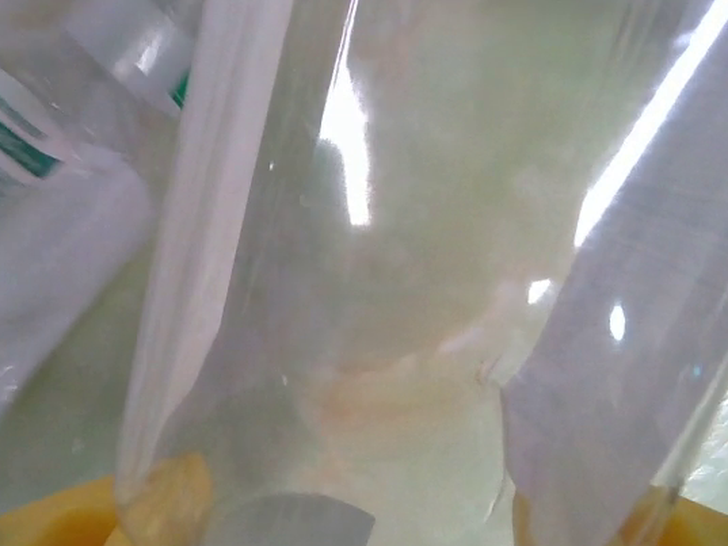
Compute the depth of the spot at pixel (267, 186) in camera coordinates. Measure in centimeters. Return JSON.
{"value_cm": 18.5}
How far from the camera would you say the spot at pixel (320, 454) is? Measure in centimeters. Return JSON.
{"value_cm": 17.6}
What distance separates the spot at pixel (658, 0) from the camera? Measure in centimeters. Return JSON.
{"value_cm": 18.6}
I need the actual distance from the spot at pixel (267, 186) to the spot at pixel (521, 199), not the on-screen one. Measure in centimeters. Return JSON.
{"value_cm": 8.7}
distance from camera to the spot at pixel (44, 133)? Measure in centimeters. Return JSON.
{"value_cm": 18.7}
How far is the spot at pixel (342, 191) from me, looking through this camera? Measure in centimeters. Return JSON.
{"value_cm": 18.4}
